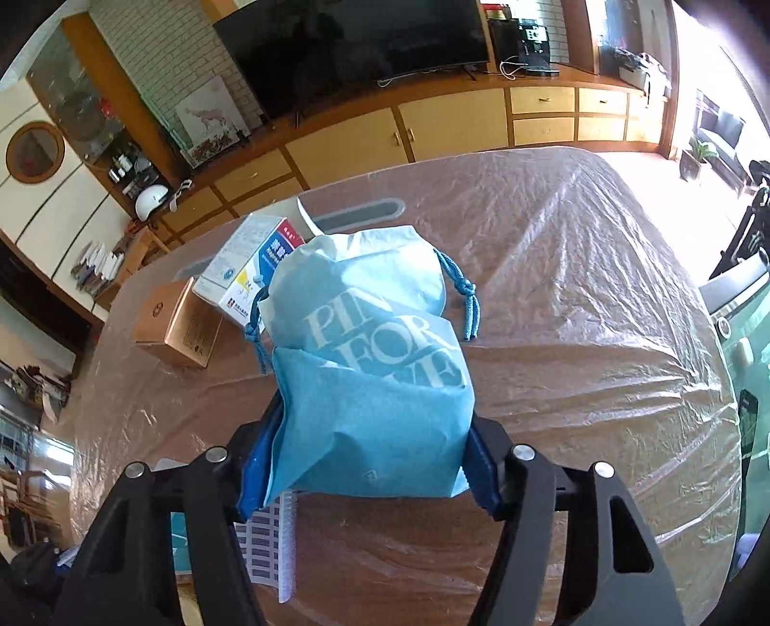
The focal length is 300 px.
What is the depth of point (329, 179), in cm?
145.2
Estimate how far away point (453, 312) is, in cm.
16.4
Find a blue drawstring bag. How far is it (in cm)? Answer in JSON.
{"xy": [370, 366], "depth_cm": 9.6}
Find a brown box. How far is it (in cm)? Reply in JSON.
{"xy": [177, 327], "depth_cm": 18.2}
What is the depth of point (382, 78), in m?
1.137
